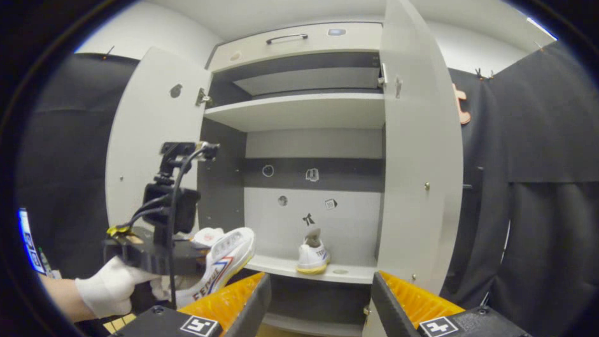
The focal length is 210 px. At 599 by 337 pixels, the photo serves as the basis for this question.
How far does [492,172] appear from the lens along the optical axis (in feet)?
2.198

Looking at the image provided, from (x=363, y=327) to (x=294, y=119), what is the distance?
711mm

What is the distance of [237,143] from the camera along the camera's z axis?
0.710m

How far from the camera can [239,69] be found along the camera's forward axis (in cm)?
51.8

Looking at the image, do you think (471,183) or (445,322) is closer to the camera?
(445,322)

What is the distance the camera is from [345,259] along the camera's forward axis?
0.585m

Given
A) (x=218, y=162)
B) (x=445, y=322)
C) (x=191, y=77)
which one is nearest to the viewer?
(x=445, y=322)

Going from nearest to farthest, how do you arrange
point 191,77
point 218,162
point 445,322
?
point 445,322 < point 191,77 < point 218,162

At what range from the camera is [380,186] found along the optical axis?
0.618m

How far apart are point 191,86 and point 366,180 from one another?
620mm

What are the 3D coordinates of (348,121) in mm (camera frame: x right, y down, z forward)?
(145, -164, 593)

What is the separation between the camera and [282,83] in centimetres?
64.4

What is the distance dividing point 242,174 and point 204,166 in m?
0.218

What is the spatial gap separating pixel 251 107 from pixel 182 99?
7.47 inches

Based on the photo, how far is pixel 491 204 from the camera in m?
0.652

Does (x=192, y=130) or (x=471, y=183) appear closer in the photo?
(x=192, y=130)

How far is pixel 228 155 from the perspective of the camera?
0.656 metres

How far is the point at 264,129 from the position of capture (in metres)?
0.731

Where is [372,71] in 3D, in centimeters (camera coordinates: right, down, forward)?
(19.8, -33.3, 50.7)

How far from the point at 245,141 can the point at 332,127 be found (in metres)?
0.334

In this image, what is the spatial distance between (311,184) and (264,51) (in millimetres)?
505

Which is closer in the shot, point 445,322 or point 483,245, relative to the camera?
point 445,322

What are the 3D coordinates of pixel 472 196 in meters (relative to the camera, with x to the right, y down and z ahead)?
(0.799, 0.113, 0.683)
